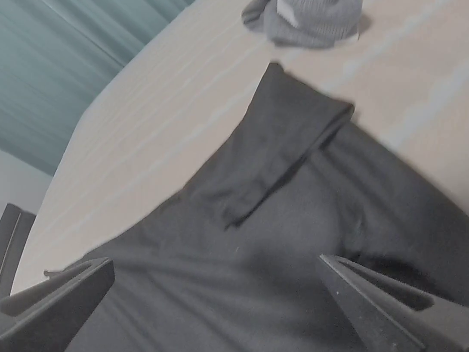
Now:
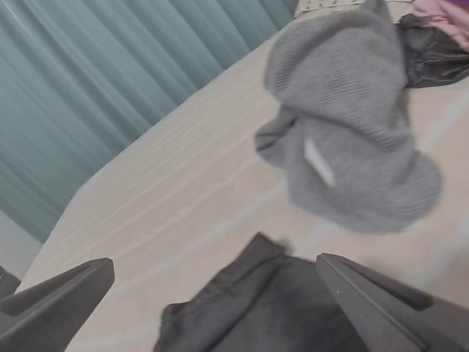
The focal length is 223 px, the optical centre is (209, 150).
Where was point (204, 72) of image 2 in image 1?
out of view
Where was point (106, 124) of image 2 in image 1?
[102, 51]
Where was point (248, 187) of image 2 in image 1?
[239, 49]
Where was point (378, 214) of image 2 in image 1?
[321, 26]
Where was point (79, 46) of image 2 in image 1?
out of view
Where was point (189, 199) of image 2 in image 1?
[192, 73]
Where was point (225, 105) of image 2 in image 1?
[217, 9]
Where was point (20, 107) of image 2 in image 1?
[13, 50]
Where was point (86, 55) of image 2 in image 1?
out of view
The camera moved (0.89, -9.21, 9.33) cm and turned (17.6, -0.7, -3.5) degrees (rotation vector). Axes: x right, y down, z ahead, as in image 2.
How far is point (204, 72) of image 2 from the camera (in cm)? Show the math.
Same point in image 1: out of view, so can't triangulate
Estimated depth ≈ 129.0 cm
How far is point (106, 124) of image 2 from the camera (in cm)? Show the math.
Same point in image 1: (102, 51)
Lens distortion: too large to triangulate
Estimated depth ≈ 138.7 cm
